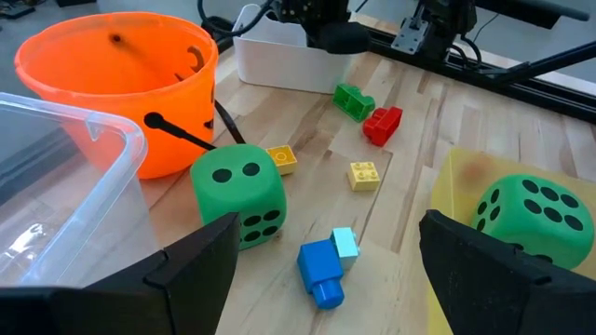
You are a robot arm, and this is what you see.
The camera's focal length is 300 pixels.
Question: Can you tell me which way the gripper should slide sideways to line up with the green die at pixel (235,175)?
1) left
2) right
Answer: 1) left

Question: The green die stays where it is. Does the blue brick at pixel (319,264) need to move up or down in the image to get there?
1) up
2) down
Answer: 1) up

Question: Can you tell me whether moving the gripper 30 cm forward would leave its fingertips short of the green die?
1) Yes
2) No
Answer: 2) No

